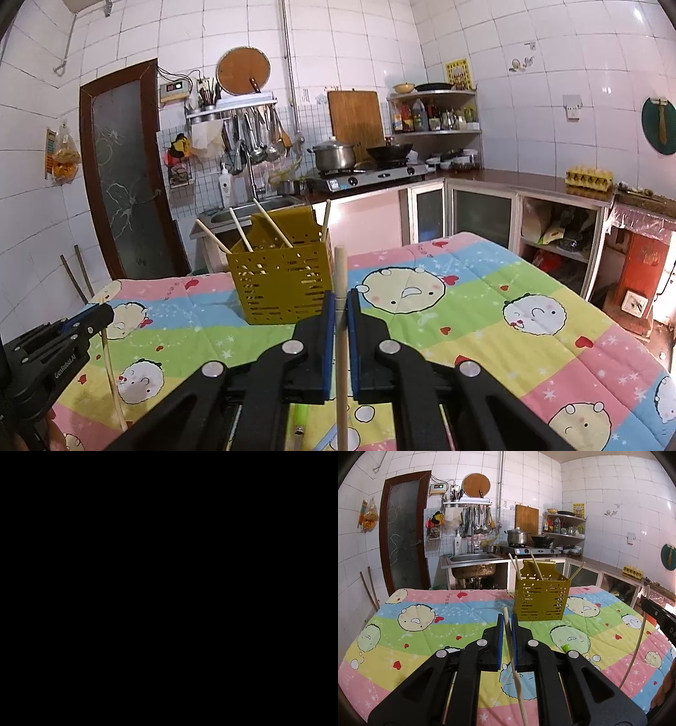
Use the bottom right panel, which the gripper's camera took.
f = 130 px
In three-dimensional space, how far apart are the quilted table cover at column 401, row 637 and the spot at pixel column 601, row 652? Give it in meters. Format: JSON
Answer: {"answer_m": 0.52}
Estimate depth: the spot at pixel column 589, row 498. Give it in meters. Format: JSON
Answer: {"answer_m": 1.50}
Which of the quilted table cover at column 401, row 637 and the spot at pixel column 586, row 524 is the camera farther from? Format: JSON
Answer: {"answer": "spot at pixel column 586, row 524"}
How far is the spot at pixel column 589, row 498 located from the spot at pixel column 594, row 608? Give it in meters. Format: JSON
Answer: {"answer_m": 2.16}
